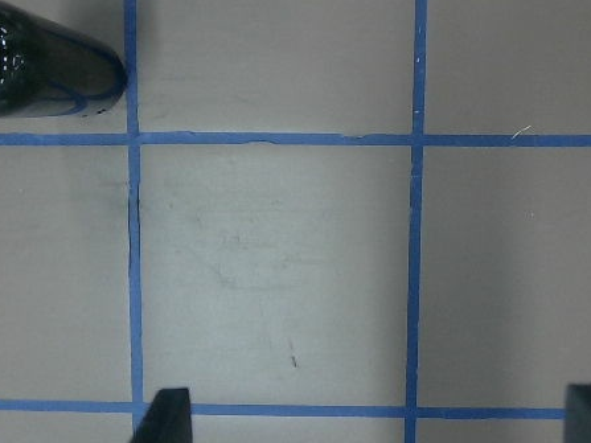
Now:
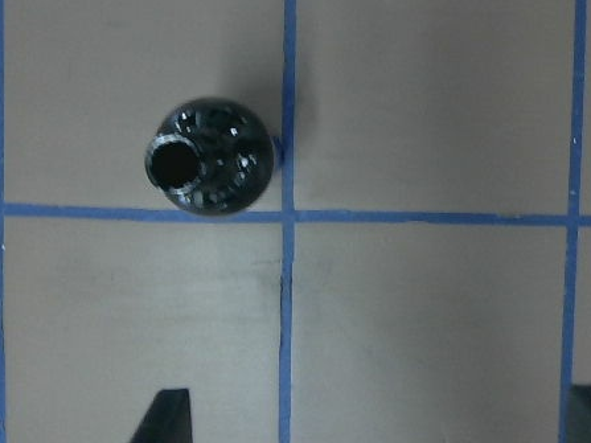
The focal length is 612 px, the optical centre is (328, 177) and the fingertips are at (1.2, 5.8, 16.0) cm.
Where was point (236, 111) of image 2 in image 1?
[14, 16]
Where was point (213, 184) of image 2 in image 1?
out of view
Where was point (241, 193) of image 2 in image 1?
[13, 90]
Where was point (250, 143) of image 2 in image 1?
[18, 45]
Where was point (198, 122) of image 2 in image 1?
out of view
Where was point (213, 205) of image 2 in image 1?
out of view
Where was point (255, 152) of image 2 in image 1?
[23, 53]
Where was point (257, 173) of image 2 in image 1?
[26, 72]
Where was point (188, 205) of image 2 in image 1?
out of view
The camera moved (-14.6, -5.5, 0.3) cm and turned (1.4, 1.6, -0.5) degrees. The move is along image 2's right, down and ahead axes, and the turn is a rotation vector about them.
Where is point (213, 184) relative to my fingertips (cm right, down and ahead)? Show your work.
Match in image 1: out of view, so can't triangulate
Depth by eye ~ 33.8 cm
Right of the camera = (x - centre x) * depth / focal length = (213 - 328) * 33.8 / 612 = -6.4 cm
Down from the camera = (y - centre y) * depth / focal length = (184 - 177) * 33.8 / 612 = 0.4 cm
From the fingertips = (right, down, depth) - fingertips = (-6.4, 0.4, 33.8) - (1.2, 5.8, 16.0) = (-7.6, -5.4, 17.8) cm
Between the fingers? no
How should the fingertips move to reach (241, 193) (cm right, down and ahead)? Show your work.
Match in image 1: (13, 90)
Lens distortion: small
Corrected for the turn = (13, 90) rotated by (-1.4, -1.6, 0.5) degrees = (-7, 101)
Disparity in x = -7 - 241 = -248 px
Pixels from centre = -7 - 328 = -335 px
Depth = (focal length * move right - pixels from centre * move ahead) / disparity = (612 * (-14.6) - (-335) * 0.3) / (-248) = (-8935.2 - (-100.5)) / (-248) = -8834.7 / (-248) = 35.6 cm
Right of the camera = (x - centre x) * depth / focal length = (241 - 328) * 35.6 / 612 = -5.1 cm
Down from the camera = (y - centre y) * depth / focal length = (193 - 177) * 35.6 / 612 = 0.9 cm
From the fingertips = (right, down, depth) - fingertips = (-5.1, 0.9, 35.6) - (1.2, 5.8, 16.0) = (-6.3, -4.9, 19.6) cm
Between the fingers? no
